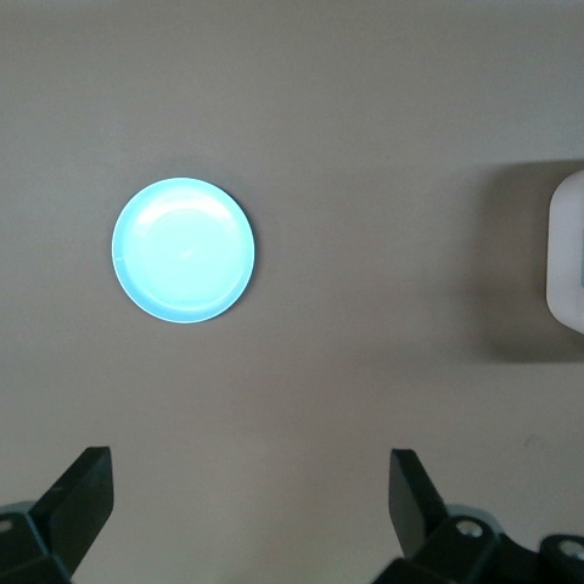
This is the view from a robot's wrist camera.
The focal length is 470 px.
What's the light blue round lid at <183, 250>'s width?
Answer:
0.184 metres
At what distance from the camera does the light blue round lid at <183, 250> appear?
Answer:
0.618 metres
